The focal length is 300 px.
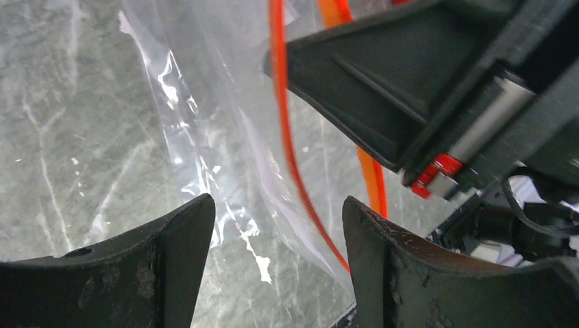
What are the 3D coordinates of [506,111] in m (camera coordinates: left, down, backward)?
(-0.067, -0.017, -0.090)

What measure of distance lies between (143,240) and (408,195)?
0.43 metres

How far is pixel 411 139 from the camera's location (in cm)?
11.7

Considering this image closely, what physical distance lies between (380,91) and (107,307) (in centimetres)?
11.1

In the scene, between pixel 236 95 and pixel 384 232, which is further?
pixel 236 95

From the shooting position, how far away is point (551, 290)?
1.35 inches

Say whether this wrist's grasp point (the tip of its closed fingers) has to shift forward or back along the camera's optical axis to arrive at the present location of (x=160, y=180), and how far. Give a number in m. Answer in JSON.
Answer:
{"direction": "forward", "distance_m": 0.148}

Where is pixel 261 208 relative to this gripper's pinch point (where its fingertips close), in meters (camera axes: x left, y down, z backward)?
(0.026, 0.032, -0.195)

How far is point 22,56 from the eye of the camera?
247 mm

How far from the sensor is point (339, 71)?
12.5cm

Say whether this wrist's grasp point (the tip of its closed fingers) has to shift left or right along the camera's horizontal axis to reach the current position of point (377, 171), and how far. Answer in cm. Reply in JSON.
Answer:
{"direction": "right", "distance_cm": 5.4}

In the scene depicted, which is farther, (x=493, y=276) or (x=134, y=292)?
(x=134, y=292)

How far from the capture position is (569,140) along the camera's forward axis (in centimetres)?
9.3

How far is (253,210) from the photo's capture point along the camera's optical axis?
0.34 meters

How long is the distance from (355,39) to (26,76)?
283 mm

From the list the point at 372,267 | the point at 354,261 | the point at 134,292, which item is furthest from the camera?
the point at 354,261

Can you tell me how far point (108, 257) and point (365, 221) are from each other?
0.261 ft

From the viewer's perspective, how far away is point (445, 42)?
105 millimetres

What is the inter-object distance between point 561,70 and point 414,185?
2.18 inches

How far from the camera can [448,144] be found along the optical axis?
0.10 metres

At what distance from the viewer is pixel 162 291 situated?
8.8 cm

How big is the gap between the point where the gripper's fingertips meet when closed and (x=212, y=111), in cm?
20.0

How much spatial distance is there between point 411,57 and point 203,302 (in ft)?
1.03

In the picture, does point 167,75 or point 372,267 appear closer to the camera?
point 372,267

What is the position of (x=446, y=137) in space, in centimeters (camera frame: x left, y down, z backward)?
(-5.4, -1.0, -10.1)

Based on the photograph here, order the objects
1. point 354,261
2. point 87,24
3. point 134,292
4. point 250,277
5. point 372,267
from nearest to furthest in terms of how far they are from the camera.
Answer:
point 134,292, point 372,267, point 354,261, point 87,24, point 250,277

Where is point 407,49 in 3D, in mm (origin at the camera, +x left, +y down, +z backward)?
(-45, -44, -111)
